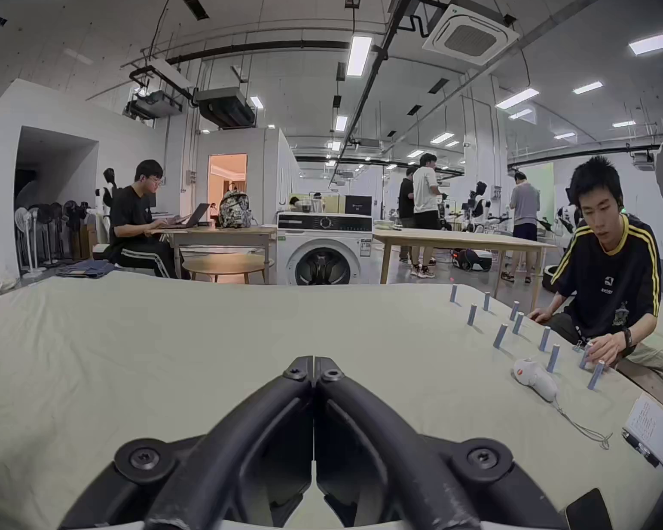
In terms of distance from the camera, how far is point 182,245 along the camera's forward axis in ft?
5.293

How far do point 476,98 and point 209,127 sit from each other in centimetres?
756.0

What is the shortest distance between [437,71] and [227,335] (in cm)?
764.7

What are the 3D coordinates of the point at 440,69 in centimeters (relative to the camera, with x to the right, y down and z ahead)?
(307.1, -516.8, 477.2)

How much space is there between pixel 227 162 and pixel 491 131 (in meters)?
7.394

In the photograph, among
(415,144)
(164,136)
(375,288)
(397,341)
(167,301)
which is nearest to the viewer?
(397,341)

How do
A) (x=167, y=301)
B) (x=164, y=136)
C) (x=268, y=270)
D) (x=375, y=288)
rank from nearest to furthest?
(x=167, y=301)
(x=375, y=288)
(x=268, y=270)
(x=164, y=136)

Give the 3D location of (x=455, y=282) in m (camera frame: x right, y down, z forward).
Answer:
(1.820, 0.276, 3.315)

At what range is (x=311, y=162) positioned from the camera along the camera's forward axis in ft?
24.217

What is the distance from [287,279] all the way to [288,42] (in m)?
3.938

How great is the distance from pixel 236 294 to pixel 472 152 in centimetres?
699.1

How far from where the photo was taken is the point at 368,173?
7365 mm

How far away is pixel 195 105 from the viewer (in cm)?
442.3

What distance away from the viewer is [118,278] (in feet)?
2.692

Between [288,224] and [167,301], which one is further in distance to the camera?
[288,224]

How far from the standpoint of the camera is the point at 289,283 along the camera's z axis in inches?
60.55

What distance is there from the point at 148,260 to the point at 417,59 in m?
6.955

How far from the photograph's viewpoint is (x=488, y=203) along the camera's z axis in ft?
11.684

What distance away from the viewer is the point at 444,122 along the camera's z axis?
22.100 feet

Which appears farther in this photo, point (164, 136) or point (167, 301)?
point (164, 136)

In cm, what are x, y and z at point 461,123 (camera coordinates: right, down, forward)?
(404.7, -422.1, 596.2)

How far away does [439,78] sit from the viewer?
17.265ft

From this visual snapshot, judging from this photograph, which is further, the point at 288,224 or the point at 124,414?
the point at 288,224
